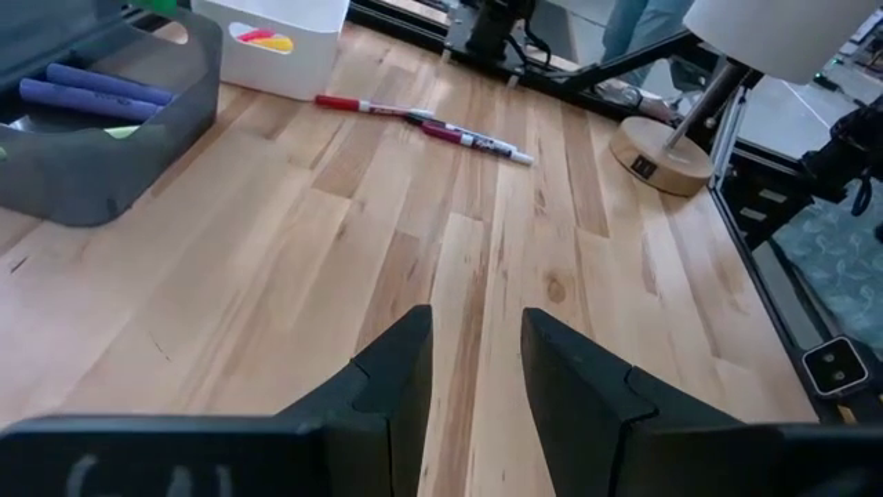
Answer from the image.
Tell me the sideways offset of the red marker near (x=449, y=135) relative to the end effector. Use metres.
0.006 m to the left
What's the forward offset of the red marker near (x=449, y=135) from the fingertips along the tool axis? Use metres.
approx. 0.433 m
